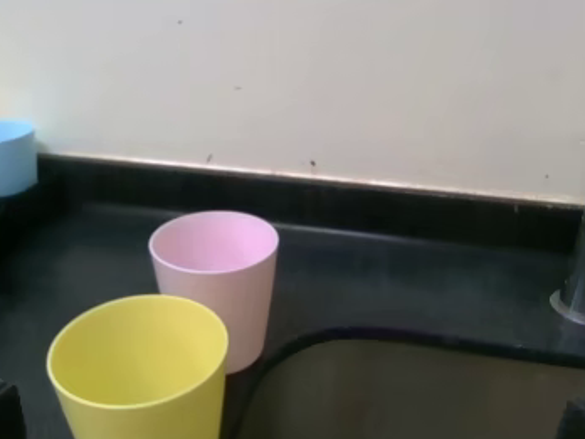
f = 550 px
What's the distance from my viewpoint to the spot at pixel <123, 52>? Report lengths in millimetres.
about 490 millimetres

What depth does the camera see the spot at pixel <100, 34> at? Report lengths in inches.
about 19.2 inches

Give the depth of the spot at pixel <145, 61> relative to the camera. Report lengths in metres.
about 0.489 metres

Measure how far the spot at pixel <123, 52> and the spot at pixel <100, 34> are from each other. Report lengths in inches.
about 1.0 inches

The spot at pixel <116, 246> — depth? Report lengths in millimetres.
about 475 millimetres

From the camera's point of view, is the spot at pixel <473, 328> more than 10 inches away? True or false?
true

